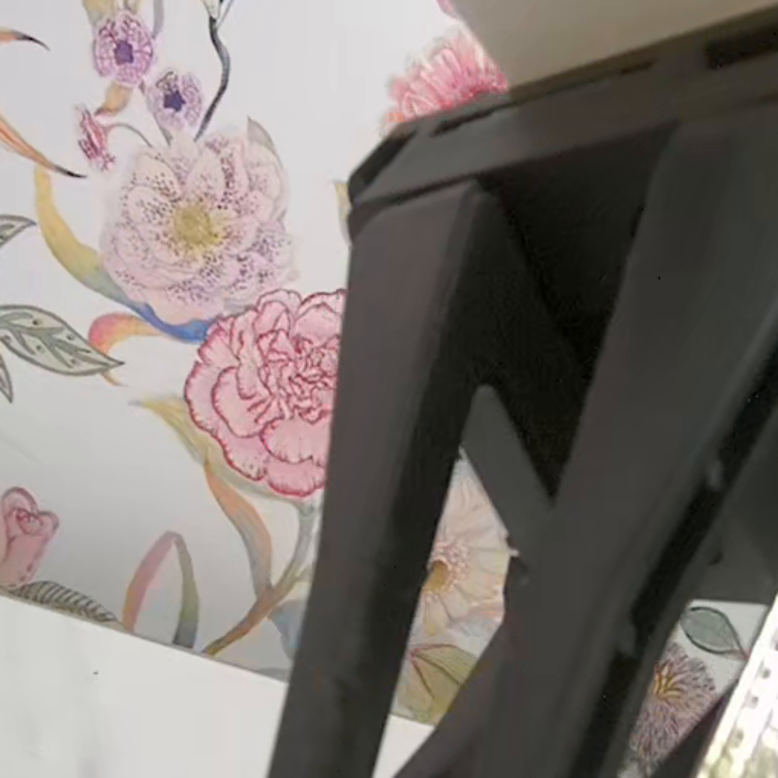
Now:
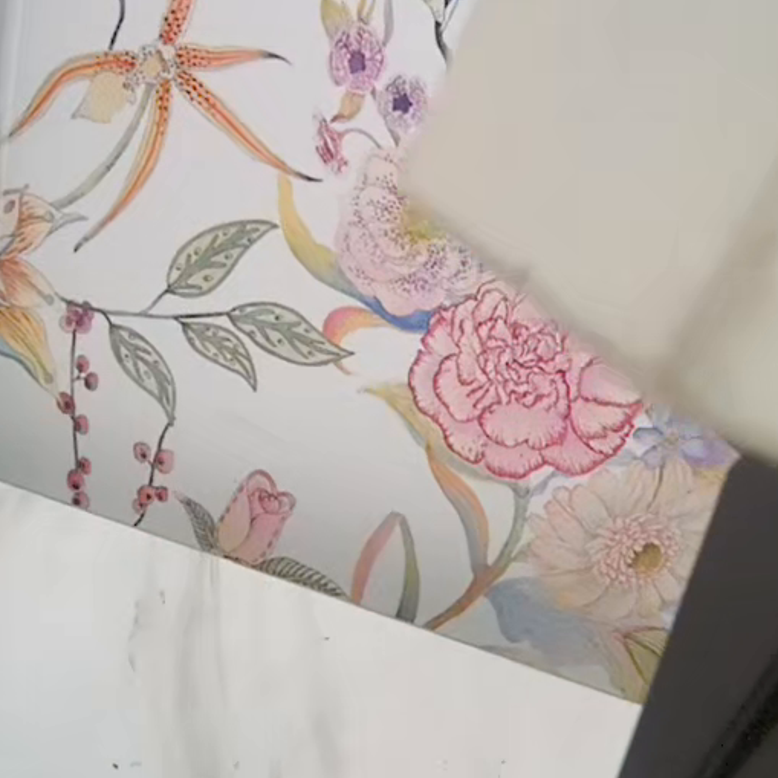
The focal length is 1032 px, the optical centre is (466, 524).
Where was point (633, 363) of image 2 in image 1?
moved
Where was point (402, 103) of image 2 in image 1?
[174, 100]
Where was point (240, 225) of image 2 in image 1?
out of view
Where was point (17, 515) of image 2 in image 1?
out of view
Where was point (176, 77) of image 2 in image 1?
out of view
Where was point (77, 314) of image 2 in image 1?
out of view
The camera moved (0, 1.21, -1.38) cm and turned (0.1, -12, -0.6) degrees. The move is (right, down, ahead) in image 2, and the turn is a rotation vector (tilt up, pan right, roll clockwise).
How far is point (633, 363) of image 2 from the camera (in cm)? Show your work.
Match in image 1: it moved, so can't triangulate
Depth by eye ≈ 5.3 cm
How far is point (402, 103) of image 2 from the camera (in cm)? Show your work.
Match in image 1: (174, 100)
Lens distortion: small, but non-square pixels can throw off triangulation
Depth by eye ≈ 65.6 cm
